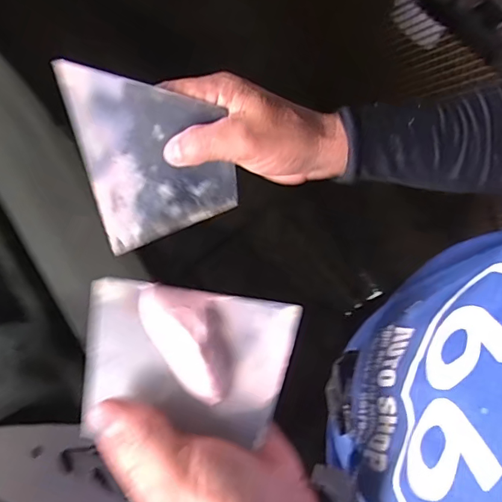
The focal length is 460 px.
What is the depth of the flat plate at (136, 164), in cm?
32.3
